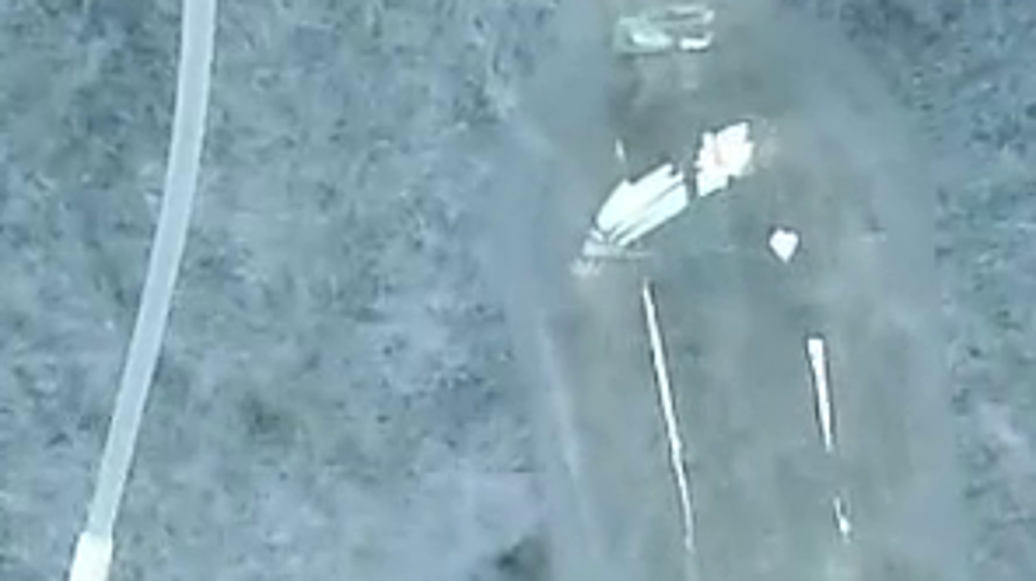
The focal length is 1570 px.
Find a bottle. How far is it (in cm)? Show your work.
Location: (719, 470)
Edges: (541, 447), (943, 368)
Span in pixels = √((943 - 541)² + (447 - 368)²) = 410 px
Actual span ≈ 4.7 cm
Depth = focal length · actual span / span in pixels = 1570 · 4.7 / 410 = 18.0 cm
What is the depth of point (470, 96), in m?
0.17
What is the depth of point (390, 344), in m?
0.18
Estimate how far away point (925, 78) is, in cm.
16.4
